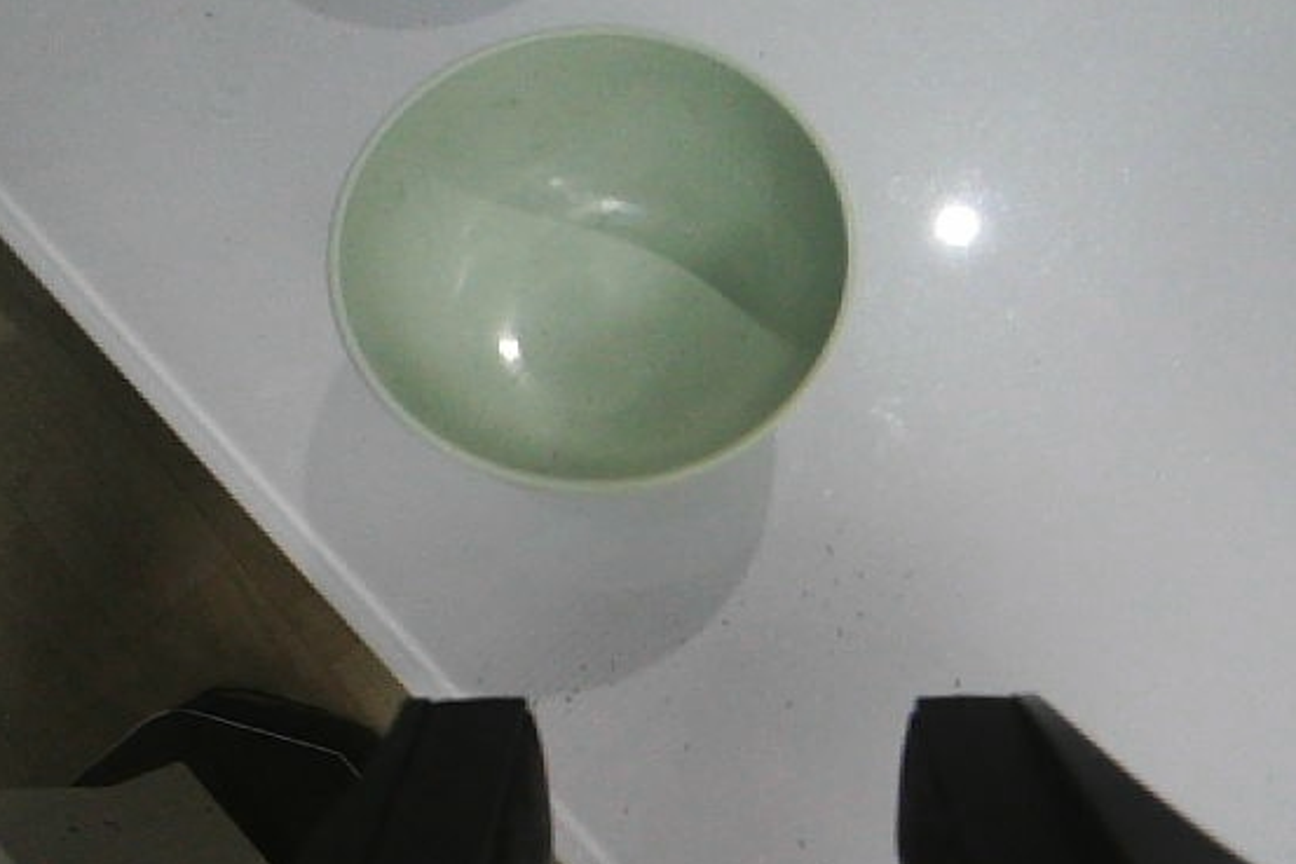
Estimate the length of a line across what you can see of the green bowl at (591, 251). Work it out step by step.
Real size ≈ 13.0 cm
Opposite edges: (331, 258), (847, 258)
Size in the image = 847 − 331 = 516 px
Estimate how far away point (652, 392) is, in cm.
33.9
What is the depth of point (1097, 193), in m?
0.373
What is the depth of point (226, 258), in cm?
35.8
